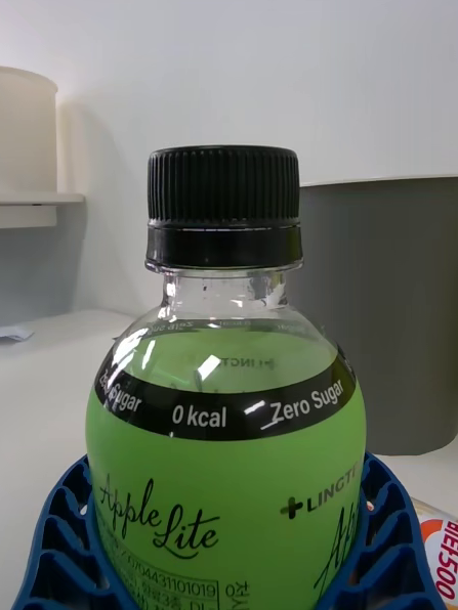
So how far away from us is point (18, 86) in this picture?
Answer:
0.756 m.
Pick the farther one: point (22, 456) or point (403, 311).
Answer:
Point (22, 456).
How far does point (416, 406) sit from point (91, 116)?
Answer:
0.794 m.
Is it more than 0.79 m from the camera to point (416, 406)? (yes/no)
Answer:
No.
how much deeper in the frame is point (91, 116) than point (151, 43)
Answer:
0.150 m.
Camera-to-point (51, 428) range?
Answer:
0.411 m.
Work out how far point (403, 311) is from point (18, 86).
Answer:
0.814 m.
